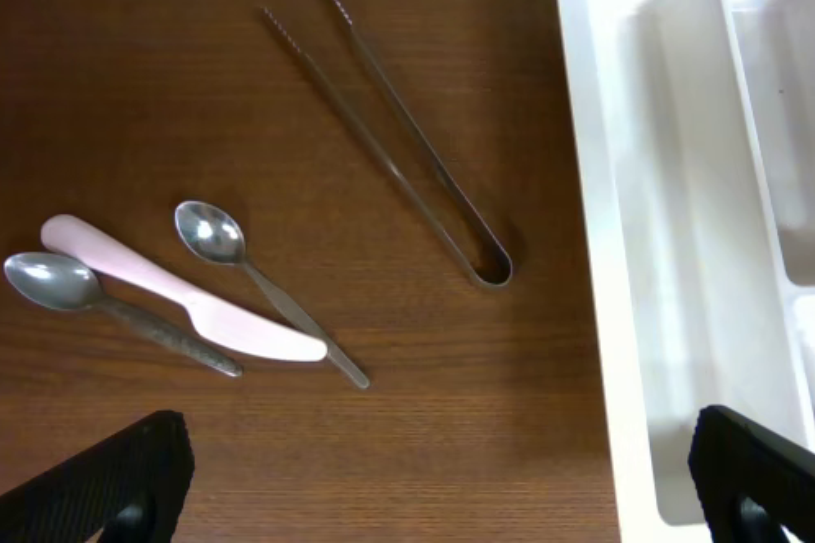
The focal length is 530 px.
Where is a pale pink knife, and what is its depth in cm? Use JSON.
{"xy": [226, 324], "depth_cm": 28.7}
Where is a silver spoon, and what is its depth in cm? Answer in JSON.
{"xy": [208, 229], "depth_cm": 28.2}
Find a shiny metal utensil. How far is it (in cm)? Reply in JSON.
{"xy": [493, 278], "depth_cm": 29.9}
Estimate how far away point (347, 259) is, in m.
0.30
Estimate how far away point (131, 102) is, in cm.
31.8
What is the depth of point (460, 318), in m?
0.29
